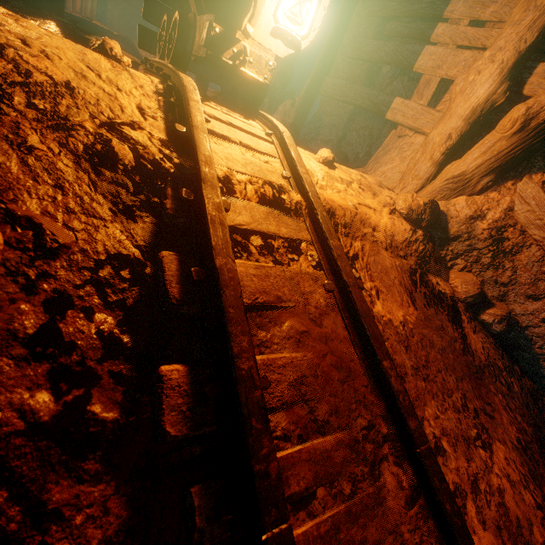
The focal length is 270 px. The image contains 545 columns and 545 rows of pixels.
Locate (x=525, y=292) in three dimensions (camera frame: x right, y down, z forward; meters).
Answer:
(2.29, 0.18, 2.46)

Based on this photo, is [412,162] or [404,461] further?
[412,162]

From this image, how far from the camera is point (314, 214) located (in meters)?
1.66

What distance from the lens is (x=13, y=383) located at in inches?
25.7

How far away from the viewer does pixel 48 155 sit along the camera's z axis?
93cm

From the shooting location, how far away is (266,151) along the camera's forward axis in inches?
74.5

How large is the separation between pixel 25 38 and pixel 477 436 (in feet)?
9.43

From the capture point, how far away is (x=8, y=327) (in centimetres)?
70

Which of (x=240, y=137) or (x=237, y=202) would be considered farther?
(x=240, y=137)

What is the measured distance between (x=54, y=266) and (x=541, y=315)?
3.47 meters

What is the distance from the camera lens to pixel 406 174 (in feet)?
9.44

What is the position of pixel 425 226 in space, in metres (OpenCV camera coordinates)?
(1.39, -0.42, 2.47)

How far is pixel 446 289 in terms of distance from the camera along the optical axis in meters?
2.44

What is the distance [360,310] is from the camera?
4.35 ft

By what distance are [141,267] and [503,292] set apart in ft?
10.0

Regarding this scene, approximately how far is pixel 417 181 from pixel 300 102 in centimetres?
262

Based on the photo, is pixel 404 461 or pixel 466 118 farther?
pixel 466 118

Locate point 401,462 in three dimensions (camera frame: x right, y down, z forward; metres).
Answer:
(0.50, 0.74, 1.06)

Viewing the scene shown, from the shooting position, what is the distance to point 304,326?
1.20m

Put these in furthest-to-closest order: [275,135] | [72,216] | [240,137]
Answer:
[275,135] → [240,137] → [72,216]

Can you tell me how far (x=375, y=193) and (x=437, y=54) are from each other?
71.0 inches

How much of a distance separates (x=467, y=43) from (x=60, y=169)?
3750 mm

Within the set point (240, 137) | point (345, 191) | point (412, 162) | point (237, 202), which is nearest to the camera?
point (237, 202)
